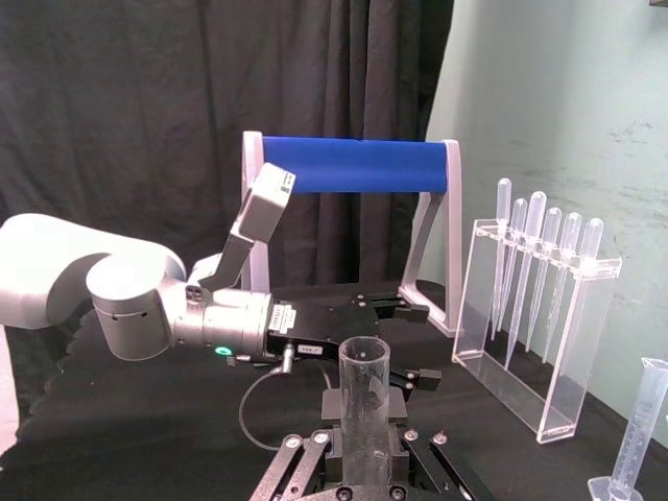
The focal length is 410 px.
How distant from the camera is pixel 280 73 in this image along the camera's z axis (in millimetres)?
1071

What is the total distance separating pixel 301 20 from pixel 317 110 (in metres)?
0.22

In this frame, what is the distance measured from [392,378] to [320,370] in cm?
19.8

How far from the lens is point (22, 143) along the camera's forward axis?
106.6cm

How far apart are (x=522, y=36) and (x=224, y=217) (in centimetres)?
87.7

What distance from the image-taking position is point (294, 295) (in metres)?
0.73

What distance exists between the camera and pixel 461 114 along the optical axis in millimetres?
1180

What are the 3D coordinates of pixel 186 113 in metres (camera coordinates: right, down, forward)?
(-0.403, -0.382, 1.085)

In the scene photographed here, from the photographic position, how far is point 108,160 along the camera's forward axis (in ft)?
3.63

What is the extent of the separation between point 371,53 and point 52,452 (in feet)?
2.68

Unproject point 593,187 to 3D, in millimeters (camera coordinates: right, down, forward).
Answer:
(484, -132, 772)

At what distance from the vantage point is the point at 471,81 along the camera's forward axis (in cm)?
112.7

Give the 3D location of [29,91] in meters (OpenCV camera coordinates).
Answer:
(-0.785, -0.423, 1.037)

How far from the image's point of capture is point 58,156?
1.09 m

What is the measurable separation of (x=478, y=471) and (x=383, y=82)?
716 millimetres

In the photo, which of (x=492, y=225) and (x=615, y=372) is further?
(x=615, y=372)

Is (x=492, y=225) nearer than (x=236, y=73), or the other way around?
(x=492, y=225)

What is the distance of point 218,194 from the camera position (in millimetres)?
1156

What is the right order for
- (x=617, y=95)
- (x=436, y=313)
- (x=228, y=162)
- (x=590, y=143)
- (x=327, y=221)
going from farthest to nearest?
1. (x=228, y=162)
2. (x=327, y=221)
3. (x=590, y=143)
4. (x=617, y=95)
5. (x=436, y=313)

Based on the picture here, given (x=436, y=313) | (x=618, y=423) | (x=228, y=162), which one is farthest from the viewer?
(x=228, y=162)

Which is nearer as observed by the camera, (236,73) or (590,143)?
(590,143)

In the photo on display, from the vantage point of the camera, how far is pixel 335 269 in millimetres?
1079

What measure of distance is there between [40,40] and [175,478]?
1148 millimetres
